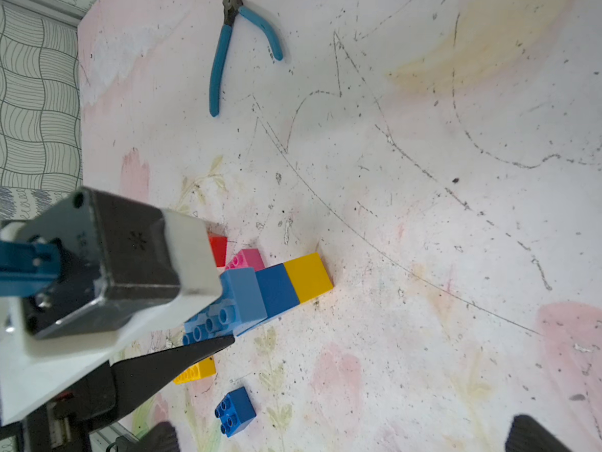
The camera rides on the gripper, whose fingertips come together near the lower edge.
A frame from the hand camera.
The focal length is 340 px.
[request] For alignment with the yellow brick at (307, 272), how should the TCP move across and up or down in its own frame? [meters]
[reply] The gripper should go 0.03 m left and 0.05 m down.
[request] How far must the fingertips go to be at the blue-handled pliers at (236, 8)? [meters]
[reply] About 0.38 m straight-line.
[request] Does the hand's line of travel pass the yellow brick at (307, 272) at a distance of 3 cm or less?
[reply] nope
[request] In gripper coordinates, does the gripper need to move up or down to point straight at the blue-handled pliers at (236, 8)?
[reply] Go up.
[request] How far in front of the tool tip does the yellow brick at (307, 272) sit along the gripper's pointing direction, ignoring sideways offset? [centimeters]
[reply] Something like 17 cm.
